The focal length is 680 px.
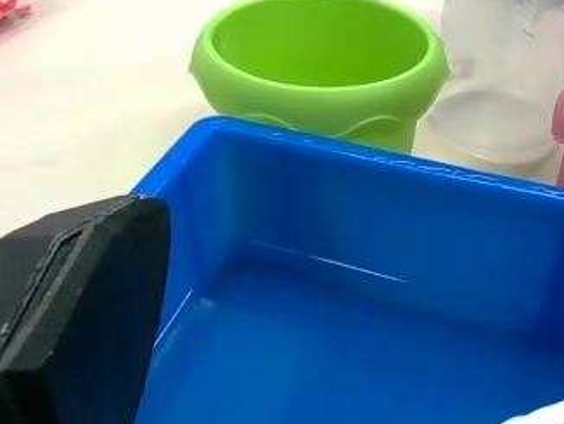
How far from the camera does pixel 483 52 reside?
1.228ft

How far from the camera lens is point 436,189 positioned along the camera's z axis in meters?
0.257

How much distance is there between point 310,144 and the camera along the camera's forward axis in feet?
0.889

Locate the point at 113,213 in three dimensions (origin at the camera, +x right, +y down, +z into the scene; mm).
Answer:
(-19, 0, 79)

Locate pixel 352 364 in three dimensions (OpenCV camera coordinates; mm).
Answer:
(28, 61, 266)

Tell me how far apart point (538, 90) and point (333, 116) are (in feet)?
0.511

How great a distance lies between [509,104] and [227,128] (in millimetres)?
187

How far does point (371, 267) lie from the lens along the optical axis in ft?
0.947

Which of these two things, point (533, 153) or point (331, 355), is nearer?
point (331, 355)

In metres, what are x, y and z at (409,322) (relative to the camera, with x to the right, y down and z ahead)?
(0.054, 0.047, 0.282)

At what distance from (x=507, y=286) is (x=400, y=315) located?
0.048 m

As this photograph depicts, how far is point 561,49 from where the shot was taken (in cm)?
35.9

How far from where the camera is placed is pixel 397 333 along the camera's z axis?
278mm

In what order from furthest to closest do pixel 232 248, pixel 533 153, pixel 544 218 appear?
pixel 533 153 > pixel 232 248 > pixel 544 218

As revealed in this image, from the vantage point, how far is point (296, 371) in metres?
0.265

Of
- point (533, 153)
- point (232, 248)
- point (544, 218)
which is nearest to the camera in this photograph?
point (544, 218)

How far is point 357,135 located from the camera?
28.6 cm

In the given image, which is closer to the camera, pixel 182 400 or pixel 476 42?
pixel 182 400

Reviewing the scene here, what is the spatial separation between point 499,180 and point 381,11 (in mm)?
144

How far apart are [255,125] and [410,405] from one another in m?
0.128

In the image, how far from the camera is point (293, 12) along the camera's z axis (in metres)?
0.366

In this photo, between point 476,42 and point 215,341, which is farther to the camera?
point 476,42
